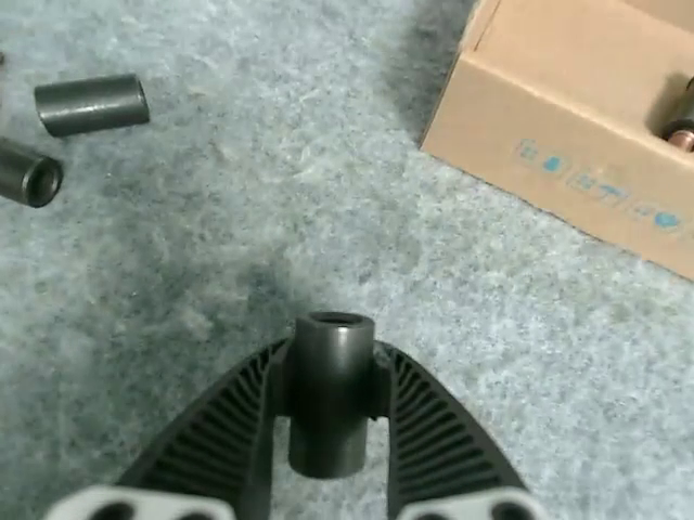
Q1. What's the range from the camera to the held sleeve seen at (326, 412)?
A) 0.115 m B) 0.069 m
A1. A) 0.115 m

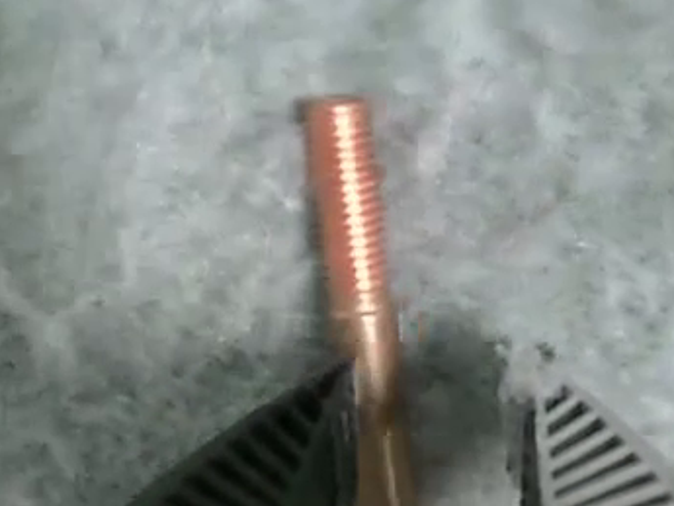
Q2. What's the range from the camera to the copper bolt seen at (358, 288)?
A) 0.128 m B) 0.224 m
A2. A) 0.128 m

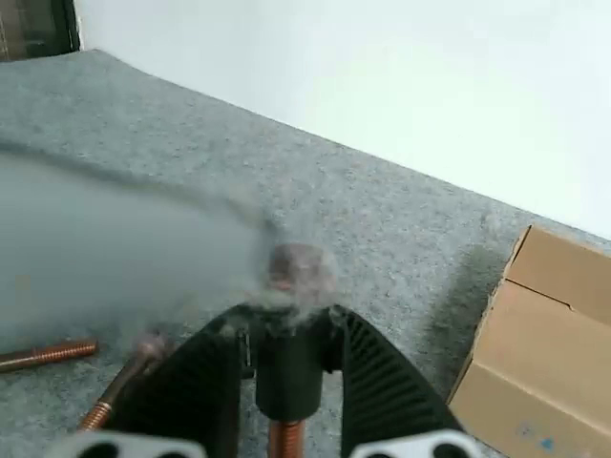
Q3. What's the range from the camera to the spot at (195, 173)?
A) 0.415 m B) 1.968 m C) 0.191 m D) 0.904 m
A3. A) 0.415 m

